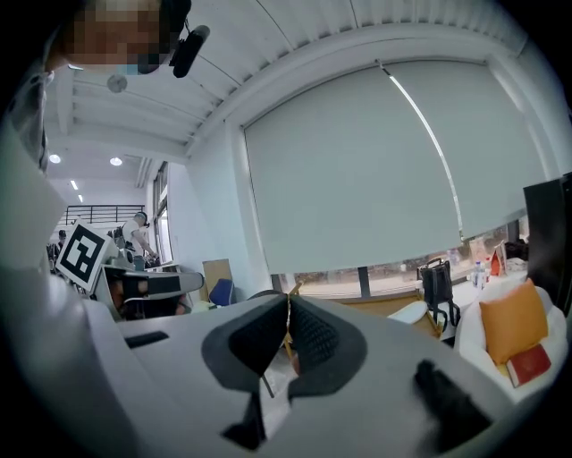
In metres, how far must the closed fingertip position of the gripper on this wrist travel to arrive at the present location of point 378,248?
1.04

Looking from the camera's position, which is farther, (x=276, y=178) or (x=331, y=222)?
(x=276, y=178)

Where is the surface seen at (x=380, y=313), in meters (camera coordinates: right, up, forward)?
(0.425, -0.395, 0.492)

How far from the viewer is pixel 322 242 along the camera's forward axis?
1.10 metres

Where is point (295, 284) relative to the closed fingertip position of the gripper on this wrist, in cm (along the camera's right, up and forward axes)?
(8.7, -61.2, 143.5)

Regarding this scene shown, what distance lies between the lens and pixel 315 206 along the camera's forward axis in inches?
43.70

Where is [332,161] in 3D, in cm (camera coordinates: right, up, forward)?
(36.5, 55.5, 101.7)

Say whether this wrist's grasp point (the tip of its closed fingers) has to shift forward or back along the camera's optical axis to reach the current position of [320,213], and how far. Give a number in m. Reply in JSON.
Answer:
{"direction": "forward", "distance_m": 0.988}

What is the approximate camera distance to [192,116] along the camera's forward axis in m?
1.35

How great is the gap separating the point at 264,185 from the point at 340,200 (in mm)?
776

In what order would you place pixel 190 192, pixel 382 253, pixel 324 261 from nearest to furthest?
1. pixel 382 253
2. pixel 324 261
3. pixel 190 192

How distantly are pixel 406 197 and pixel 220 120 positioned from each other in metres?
2.22

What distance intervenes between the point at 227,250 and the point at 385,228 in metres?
1.51

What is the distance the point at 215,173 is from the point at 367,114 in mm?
1712

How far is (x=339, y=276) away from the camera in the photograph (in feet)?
4.20

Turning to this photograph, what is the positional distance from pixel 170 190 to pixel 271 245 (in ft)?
9.77

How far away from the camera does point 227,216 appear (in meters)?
1.37

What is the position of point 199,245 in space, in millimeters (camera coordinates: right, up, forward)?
(-1288, -247, 1735)

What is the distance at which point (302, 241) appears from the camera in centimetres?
118.3

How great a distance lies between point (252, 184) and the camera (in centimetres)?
143.8

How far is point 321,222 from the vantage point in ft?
3.60

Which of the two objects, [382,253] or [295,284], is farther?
[295,284]

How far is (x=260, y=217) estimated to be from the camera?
4.580 feet

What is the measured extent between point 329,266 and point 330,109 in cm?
142.1

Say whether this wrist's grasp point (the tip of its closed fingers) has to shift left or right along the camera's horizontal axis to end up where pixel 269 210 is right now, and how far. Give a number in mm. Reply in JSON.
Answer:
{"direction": "left", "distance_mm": 187}

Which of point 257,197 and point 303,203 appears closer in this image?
point 303,203

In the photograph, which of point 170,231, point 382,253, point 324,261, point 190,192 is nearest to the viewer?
point 382,253
